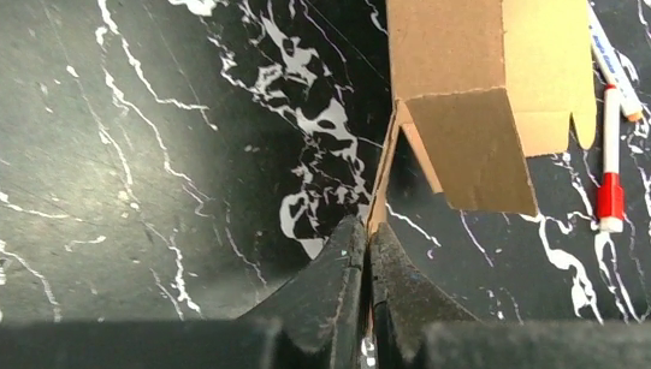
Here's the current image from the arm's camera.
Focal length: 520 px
[INFO] additional distance the spot at pixel (246, 21) beyond the spot at pixel (98, 304): 5 centimetres.
[INFO] depth order the spot at pixel (461, 254) vs the spot at pixel (143, 338) - farther: The spot at pixel (461, 254).
[INFO] the spot at pixel (430, 268) depth estimate: 27 centimetres.
[INFO] depth of the spot at pixel (283, 120): 25 centimetres.
[INFO] the spot at pixel (173, 170) depth estimate: 23 centimetres.
